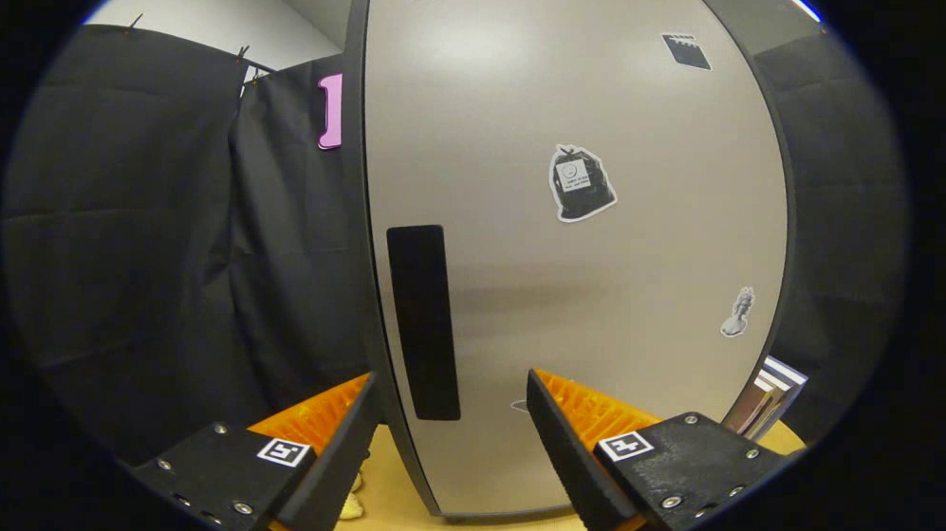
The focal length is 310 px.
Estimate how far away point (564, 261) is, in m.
0.173
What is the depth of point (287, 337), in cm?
82.5
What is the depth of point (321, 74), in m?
0.868
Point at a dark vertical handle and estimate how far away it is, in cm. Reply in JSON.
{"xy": [413, 242], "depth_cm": 17.4}
